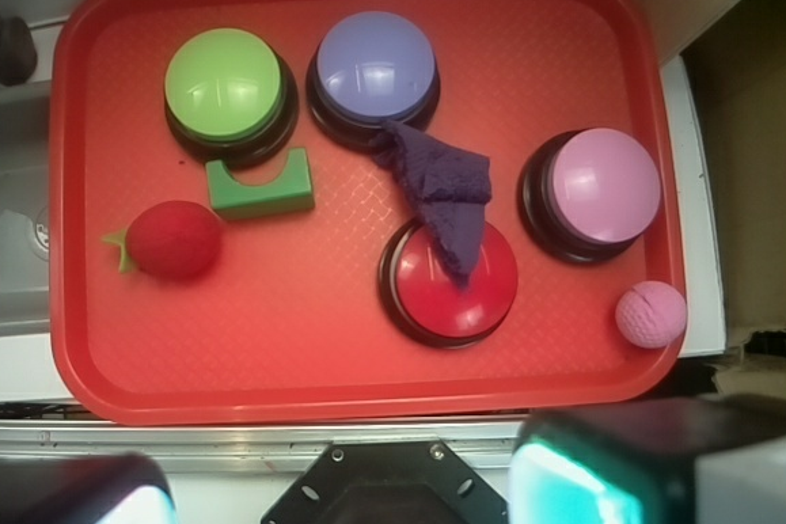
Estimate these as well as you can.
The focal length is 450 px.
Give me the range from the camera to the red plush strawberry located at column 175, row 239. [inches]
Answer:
9.8 in
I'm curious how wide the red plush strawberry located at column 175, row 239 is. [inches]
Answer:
1.7 in
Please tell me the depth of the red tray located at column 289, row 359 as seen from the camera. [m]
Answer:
0.282 m
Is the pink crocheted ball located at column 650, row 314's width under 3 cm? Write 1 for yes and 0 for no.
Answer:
0
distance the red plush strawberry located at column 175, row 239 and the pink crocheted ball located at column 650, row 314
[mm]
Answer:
286 mm
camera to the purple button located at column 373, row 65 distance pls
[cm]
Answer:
25.8 cm
